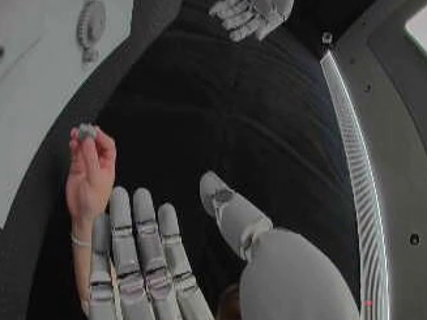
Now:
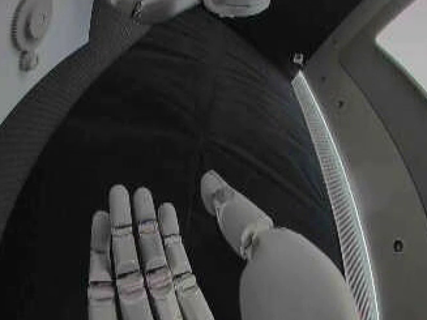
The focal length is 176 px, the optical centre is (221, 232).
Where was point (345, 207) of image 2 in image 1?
[366, 192]
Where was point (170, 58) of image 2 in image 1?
[198, 37]
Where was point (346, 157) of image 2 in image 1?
[371, 143]
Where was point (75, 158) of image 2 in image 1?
[113, 129]
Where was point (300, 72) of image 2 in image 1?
[329, 52]
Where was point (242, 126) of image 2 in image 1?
[267, 104]
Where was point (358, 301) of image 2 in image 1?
[372, 291]
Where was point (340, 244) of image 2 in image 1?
[358, 231]
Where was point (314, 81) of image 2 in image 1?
[342, 62]
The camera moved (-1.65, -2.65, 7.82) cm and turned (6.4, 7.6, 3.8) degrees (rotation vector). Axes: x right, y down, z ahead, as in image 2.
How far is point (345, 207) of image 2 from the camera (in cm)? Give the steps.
In image 1: (366, 192)
Lens distortion: too large to triangulate
Depth ≈ 130.4 cm
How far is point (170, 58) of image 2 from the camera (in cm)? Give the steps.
In image 1: (198, 37)
Lens distortion: too large to triangulate
Depth ≈ 83.8 cm
